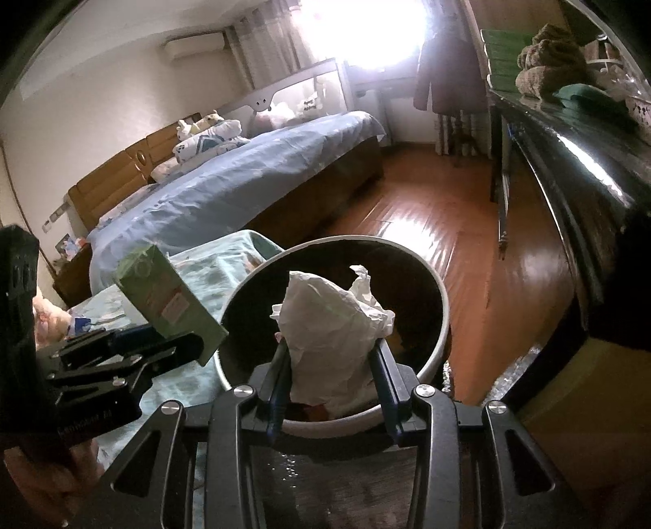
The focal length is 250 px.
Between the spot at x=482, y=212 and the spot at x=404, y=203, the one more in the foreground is the spot at x=482, y=212.
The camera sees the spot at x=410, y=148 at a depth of 218.3 cm.
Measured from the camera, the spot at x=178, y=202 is 68.2 cm away.
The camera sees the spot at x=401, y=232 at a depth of 116.8 cm.
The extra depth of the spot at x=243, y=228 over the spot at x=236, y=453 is 82.5 cm.
